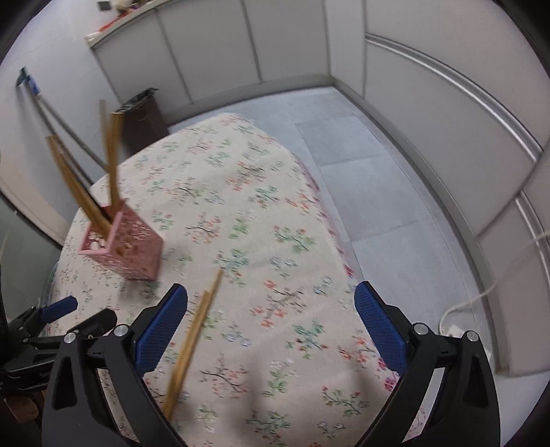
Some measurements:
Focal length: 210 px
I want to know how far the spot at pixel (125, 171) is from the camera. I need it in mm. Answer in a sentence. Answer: The distance from the camera to the spot at pixel (125, 171) is 418 millimetres.
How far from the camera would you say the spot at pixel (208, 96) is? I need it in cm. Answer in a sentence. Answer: From the viewpoint of this photo, the spot at pixel (208, 96) is 99.7 centimetres away.
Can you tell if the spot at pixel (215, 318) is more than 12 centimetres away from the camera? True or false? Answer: true
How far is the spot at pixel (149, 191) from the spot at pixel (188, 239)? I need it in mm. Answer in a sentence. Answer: The segment joining the spot at pixel (149, 191) and the spot at pixel (188, 239) has a length of 161 millimetres.
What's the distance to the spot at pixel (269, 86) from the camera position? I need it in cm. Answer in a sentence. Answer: The distance from the camera to the spot at pixel (269, 86) is 102.2 centimetres.
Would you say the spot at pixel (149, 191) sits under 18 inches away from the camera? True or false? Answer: true
